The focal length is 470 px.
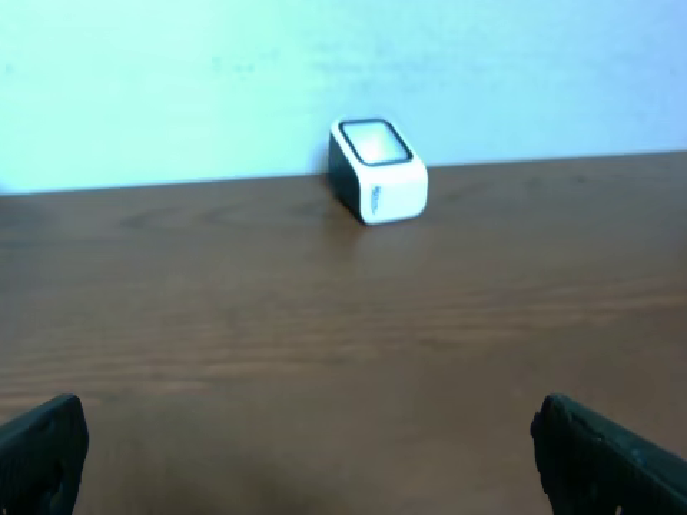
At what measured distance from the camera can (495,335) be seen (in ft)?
1.316

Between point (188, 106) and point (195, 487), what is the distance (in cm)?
44.1

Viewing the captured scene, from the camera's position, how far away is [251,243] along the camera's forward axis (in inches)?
19.21

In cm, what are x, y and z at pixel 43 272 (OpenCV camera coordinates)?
(-28.5, 1.4, 41.8)

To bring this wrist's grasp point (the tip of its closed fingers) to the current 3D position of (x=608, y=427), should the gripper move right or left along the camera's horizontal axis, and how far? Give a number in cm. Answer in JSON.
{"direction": "right", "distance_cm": 5.2}

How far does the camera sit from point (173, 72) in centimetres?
52.5

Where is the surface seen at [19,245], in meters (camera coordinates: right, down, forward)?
(-0.336, -0.013, 0.453)

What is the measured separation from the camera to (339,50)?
22.52 inches

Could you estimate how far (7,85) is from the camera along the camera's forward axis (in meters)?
0.478

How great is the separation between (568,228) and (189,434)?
488 millimetres

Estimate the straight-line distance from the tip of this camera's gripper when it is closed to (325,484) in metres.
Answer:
0.207

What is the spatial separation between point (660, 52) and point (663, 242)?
345mm

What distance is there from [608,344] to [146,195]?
51.8cm

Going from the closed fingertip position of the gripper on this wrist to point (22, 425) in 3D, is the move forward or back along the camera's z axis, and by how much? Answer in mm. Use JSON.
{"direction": "back", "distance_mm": 22}

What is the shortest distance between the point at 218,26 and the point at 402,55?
0.763 feet

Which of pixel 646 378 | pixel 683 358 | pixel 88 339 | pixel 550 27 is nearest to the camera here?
pixel 88 339

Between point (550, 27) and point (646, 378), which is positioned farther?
point (550, 27)

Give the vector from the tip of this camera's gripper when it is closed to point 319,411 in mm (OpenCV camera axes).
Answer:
(-8, 72, 223)

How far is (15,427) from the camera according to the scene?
72 millimetres

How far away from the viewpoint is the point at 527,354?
1.268 feet

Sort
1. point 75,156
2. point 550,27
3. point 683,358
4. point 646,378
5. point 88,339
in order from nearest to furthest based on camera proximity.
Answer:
point 88,339 → point 646,378 → point 683,358 → point 75,156 → point 550,27

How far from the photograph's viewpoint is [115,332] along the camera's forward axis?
36.2 centimetres

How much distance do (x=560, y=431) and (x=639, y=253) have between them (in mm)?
530

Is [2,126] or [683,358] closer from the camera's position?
[683,358]

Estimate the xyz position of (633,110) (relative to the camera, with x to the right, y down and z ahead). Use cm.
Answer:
(45.8, -23.3, 76.9)

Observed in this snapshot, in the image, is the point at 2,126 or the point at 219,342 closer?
the point at 219,342

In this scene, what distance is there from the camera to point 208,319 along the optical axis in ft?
1.263
